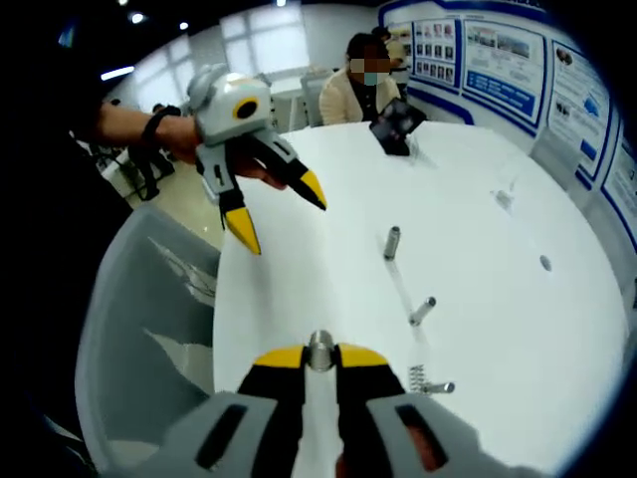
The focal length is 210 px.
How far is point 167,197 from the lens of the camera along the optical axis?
83.71 inches

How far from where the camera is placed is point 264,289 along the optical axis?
0.278 metres

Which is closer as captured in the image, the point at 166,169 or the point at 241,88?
the point at 241,88

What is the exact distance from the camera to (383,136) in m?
0.514

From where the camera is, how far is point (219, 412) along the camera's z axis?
4.8 cm

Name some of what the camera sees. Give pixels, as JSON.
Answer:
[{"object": "spring", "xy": [318, 351]}]

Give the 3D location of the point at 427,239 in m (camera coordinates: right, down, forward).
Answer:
(0.167, -0.011, 0.301)

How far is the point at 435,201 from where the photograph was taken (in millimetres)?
355

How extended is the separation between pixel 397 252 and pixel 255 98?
267 millimetres

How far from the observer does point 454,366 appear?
0.591ft

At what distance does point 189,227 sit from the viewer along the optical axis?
5.447ft

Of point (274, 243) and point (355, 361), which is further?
point (274, 243)

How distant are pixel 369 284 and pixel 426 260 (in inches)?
3.76

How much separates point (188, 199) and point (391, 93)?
2216 mm

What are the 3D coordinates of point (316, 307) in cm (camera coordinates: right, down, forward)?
(-0.7, 7.6, 25.5)

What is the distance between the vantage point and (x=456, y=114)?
1.920m

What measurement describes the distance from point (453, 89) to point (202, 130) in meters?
3.094

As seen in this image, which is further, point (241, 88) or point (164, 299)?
point (164, 299)
